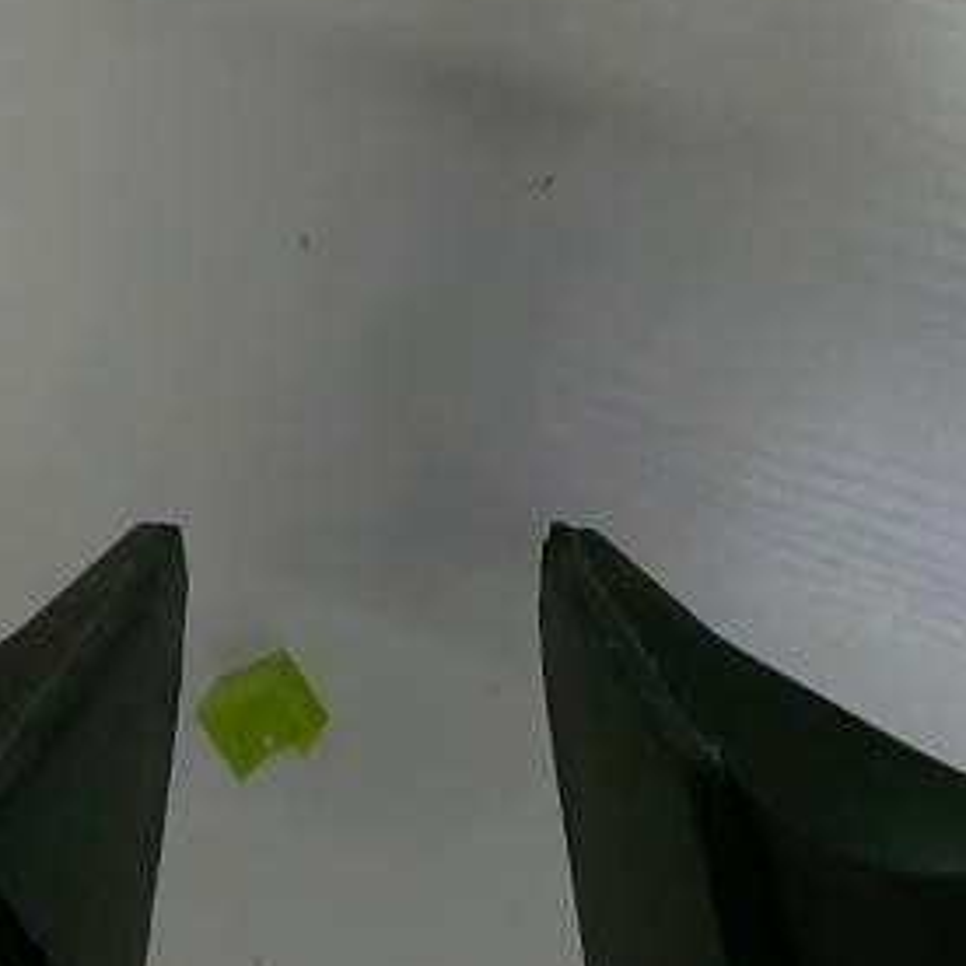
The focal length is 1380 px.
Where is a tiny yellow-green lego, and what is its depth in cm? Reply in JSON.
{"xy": [264, 708], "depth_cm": 24.9}
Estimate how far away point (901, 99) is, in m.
0.192
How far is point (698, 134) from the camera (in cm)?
20.1
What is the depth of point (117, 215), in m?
0.233
